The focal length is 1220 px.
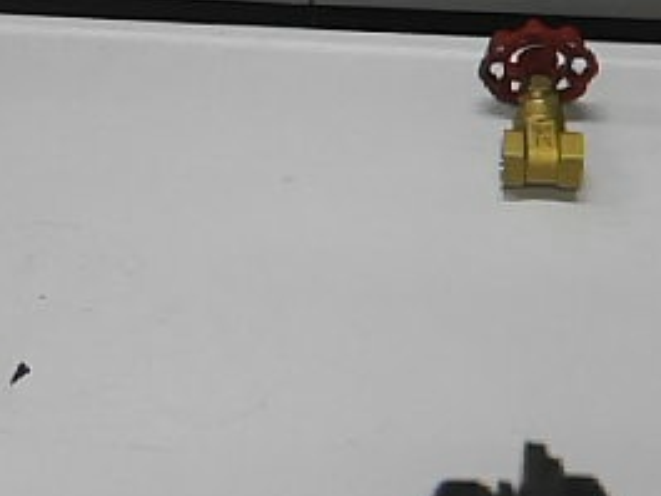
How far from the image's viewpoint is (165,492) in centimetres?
40.3

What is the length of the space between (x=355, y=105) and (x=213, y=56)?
76mm

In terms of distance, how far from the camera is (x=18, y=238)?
49.7 centimetres

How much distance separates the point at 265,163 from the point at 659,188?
168mm

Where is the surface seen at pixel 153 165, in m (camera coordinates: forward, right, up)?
(0.527, -0.072, 0.034)

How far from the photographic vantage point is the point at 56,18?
0.611 meters

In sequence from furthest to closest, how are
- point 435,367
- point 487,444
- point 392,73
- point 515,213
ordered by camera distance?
point 392,73 > point 515,213 > point 435,367 > point 487,444

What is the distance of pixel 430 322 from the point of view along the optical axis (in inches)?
17.92

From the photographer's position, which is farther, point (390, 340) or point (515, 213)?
point (515, 213)

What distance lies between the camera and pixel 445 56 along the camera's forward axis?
583 millimetres

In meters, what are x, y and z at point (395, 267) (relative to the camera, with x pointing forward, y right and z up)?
(0.477, 0.025, -0.008)

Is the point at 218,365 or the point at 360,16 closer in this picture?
the point at 218,365

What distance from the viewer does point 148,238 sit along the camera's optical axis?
49.5 cm

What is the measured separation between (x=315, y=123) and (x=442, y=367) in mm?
153

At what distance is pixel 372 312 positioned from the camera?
460mm

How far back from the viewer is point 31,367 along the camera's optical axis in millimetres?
446

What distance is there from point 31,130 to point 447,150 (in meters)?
0.176

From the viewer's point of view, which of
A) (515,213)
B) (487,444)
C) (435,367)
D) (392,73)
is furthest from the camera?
(392,73)

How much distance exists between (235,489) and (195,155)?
0.578 ft

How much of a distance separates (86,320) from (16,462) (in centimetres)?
6.5

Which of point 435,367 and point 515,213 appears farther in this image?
point 515,213

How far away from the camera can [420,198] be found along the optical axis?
50.8 centimetres

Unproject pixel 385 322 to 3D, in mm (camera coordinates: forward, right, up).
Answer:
(456, 20, -28)
